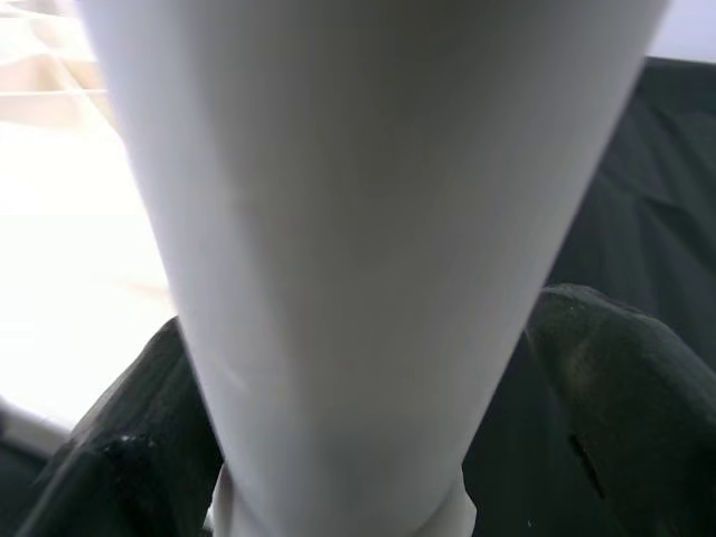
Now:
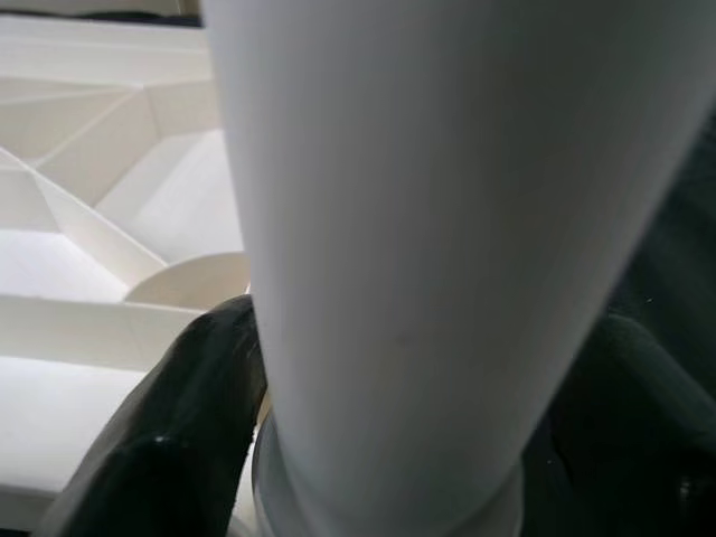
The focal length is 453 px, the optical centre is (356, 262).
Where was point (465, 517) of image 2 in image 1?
on the gripper
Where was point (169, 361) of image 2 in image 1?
on the gripper
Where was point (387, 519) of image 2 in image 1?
out of view
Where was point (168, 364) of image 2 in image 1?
on the gripper
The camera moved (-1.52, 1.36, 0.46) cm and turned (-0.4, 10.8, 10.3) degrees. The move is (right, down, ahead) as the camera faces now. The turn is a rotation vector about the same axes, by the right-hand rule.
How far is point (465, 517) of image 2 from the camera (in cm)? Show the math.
Match in image 1: it moves with the camera, so can't triangulate
Depth ≈ 6.5 cm
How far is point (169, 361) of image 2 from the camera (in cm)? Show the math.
Match in image 1: it moves with the camera, so can't triangulate
Depth ≈ 6.5 cm
